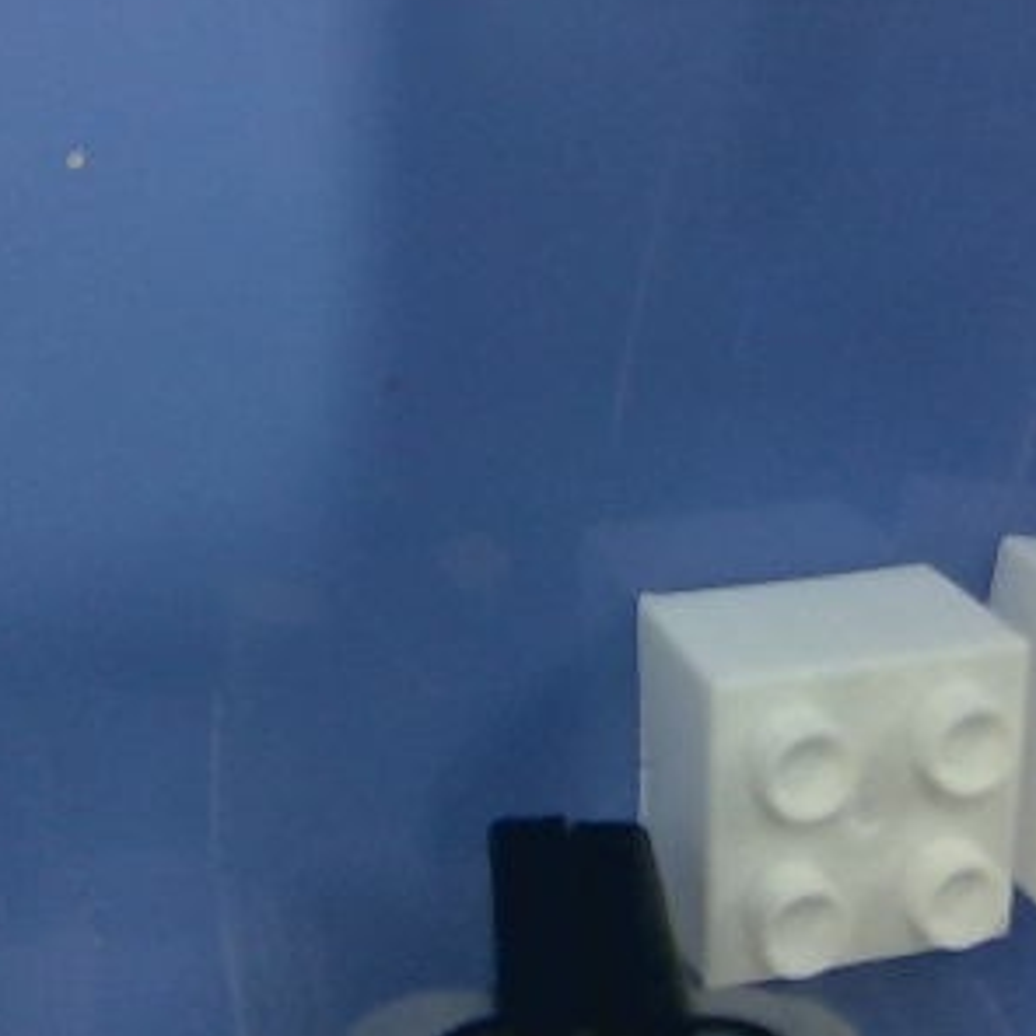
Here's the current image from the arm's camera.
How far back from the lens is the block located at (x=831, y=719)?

15.1 cm

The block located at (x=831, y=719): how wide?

3.6 cm

